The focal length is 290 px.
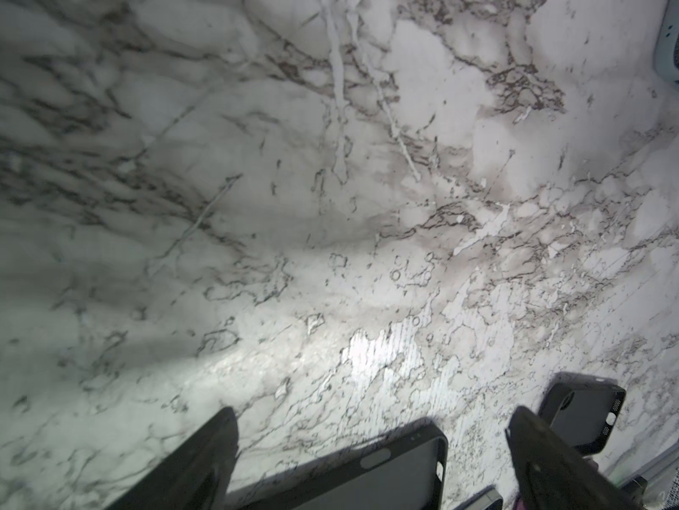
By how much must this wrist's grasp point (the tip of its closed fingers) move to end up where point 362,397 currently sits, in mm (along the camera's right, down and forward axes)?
(3, 20, 61)

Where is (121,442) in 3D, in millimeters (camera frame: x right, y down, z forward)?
(-81, 66, 115)

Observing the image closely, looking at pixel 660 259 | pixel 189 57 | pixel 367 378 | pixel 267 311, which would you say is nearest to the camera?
pixel 189 57

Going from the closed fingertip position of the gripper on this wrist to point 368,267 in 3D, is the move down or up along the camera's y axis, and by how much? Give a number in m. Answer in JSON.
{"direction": "up", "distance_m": 0.047}

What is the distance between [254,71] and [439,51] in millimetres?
82

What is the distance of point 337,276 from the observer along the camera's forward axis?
0.436ft

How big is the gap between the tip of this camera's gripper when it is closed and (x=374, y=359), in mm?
59

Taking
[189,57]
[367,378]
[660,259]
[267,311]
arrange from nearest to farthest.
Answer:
[189,57] → [267,311] → [367,378] → [660,259]

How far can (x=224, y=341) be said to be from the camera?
12.1cm

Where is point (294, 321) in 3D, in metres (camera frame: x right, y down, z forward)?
(-0.019, 0.028, 0.130)

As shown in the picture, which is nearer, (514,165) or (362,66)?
(362,66)

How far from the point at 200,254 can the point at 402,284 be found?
9.3 centimetres

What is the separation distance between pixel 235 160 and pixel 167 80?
28 millimetres

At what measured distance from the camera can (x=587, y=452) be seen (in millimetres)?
273

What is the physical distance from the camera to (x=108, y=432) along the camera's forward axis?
0.113 meters

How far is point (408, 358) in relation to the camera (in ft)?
0.523

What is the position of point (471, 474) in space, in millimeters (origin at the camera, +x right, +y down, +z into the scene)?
(103, 160, 208)

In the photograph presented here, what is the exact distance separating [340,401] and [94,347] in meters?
0.103

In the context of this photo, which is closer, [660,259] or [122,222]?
[122,222]

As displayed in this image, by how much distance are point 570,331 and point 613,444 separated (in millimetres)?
240

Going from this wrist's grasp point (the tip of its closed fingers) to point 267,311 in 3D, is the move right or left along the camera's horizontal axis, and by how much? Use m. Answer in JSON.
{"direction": "left", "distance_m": 0.039}

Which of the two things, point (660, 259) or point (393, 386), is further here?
point (660, 259)

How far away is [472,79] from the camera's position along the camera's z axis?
5.37 inches

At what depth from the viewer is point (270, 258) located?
0.120m

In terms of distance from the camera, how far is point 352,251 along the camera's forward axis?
13.3cm

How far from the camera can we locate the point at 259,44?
0.341ft

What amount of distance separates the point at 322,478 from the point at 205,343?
9.3 cm
